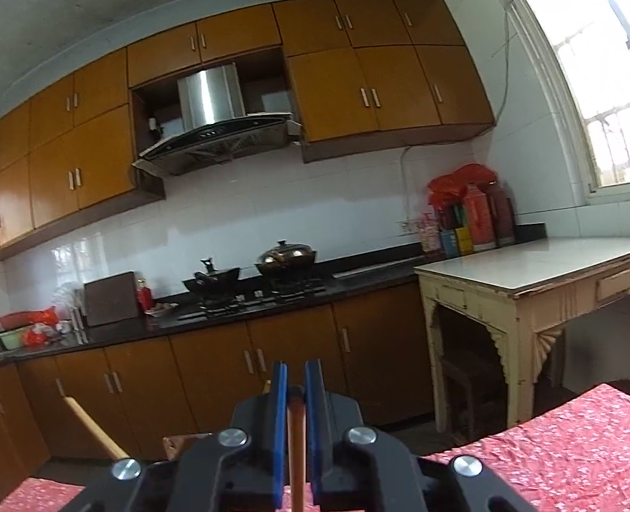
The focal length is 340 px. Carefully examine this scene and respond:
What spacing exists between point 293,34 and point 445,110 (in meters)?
0.902

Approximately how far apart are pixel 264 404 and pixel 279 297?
4.710 ft

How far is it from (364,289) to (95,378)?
1368 millimetres

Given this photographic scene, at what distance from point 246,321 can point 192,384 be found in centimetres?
40.1

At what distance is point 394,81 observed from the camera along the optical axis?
1.615m

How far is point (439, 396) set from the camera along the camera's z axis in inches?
53.89

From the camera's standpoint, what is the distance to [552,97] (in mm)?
1173

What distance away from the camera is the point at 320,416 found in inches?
3.33

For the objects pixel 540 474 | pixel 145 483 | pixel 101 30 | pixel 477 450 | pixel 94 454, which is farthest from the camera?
pixel 101 30

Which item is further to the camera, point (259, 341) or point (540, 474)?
point (259, 341)

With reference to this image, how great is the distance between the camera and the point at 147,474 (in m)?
0.060

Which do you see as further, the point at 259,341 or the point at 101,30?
the point at 101,30

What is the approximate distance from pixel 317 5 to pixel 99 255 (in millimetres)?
2034

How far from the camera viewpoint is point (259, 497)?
0.196 feet

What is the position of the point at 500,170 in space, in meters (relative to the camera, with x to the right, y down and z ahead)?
(1.082, -0.520, 1.757)

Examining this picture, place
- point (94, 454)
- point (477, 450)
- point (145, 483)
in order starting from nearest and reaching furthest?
point (145, 483) → point (477, 450) → point (94, 454)

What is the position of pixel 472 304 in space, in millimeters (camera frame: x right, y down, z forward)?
(444, 128, 888)

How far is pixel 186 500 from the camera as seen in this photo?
5.1cm

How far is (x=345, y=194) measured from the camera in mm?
1973

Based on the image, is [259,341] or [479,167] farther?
[479,167]

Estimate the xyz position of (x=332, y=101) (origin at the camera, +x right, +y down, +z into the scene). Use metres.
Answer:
(0.096, -0.772, 1.598)

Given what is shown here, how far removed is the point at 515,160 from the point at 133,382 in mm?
2254

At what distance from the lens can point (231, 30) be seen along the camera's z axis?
1.572m
